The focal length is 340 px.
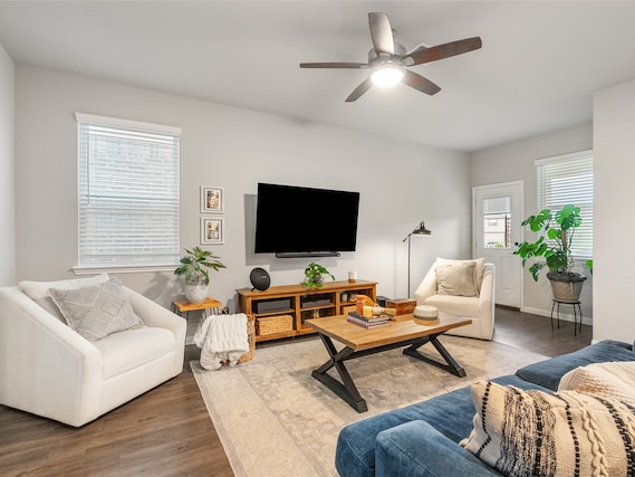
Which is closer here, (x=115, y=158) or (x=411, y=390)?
(x=411, y=390)

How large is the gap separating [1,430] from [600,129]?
5556 mm

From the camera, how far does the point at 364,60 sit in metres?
2.94

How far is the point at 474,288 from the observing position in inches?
161

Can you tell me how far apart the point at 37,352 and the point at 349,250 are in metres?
3.27

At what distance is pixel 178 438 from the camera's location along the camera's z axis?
79.9 inches

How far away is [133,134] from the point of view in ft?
11.6

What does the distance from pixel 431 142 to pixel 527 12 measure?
3.15 m

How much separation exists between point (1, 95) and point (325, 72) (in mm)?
2635

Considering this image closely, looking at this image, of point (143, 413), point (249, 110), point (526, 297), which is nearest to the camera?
point (143, 413)

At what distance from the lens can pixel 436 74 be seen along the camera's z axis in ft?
10.3

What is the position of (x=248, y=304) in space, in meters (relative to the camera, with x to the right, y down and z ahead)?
(-0.73, 0.70, 3.63)

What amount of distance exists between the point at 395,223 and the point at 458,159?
75.4 inches

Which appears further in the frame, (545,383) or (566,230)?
(566,230)

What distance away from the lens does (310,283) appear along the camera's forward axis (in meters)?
3.97

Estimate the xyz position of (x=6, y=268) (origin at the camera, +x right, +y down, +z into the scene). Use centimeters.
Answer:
(-254, 25, 287)

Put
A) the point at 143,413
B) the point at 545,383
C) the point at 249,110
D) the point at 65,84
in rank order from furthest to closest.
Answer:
the point at 249,110, the point at 65,84, the point at 143,413, the point at 545,383

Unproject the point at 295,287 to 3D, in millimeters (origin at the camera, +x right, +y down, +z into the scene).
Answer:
(-260, 584, 4044)

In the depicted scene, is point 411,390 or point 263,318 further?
point 263,318

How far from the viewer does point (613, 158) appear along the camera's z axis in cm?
335

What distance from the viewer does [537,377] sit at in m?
1.70

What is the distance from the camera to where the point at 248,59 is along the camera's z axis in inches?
117

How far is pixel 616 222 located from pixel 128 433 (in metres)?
4.55
